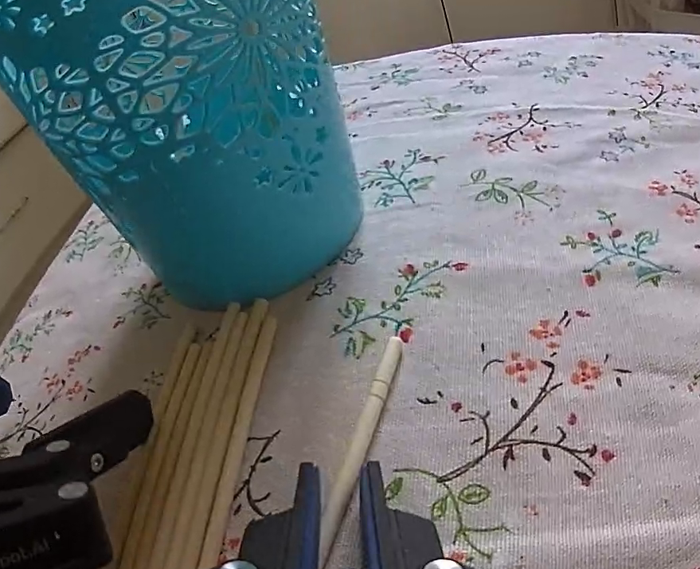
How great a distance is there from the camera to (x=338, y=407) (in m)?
0.147

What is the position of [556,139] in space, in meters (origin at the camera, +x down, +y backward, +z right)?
(-0.074, -0.219, 0.100)

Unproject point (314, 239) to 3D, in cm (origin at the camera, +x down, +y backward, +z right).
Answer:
(-1.7, -18.7, -1.4)

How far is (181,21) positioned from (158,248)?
0.086 metres

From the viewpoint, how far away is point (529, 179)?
20.2cm

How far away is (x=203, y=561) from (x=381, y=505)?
0.190 ft

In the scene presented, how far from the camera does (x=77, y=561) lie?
3.31 inches

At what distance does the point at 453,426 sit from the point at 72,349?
7.30 inches

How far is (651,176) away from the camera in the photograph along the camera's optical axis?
182 millimetres

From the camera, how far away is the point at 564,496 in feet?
0.347

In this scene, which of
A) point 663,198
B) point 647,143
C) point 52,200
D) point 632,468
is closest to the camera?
point 632,468

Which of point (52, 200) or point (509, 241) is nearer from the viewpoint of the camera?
point (509, 241)

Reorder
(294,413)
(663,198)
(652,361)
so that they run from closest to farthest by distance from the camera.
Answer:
(652,361)
(294,413)
(663,198)

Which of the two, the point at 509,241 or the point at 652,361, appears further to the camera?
the point at 509,241

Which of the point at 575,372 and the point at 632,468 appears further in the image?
the point at 575,372

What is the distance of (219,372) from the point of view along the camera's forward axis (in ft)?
0.553

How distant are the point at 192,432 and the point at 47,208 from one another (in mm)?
1392

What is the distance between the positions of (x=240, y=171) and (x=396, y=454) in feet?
0.326

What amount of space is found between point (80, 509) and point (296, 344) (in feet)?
0.321

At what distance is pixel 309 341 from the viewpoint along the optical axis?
0.560 ft

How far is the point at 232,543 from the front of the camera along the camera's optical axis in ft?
0.396

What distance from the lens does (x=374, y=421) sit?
5.47 inches

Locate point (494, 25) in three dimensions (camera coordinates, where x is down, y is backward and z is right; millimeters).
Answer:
(-564, -912, 303)
